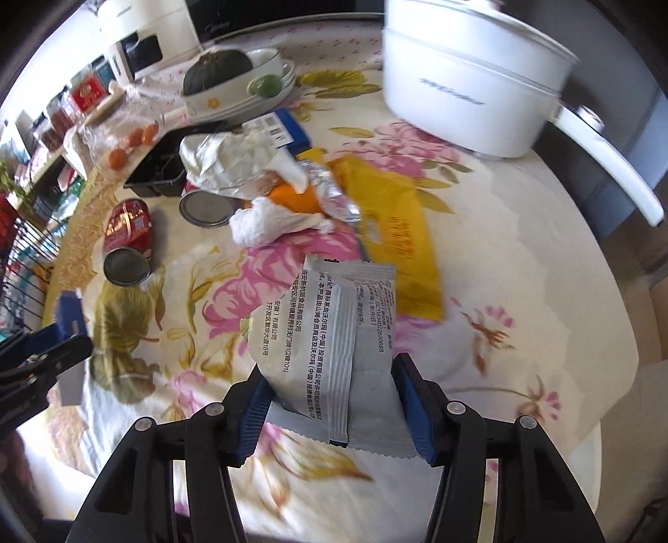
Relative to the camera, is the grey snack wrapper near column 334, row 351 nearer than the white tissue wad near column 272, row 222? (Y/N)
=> Y
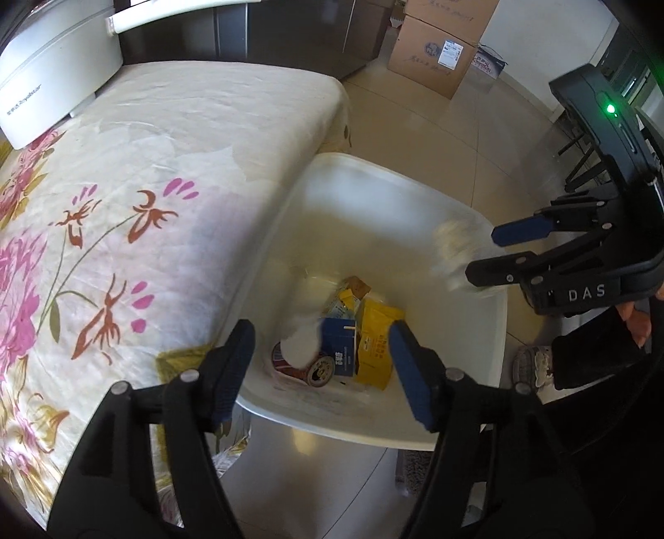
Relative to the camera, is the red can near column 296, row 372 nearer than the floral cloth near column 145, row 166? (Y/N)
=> N
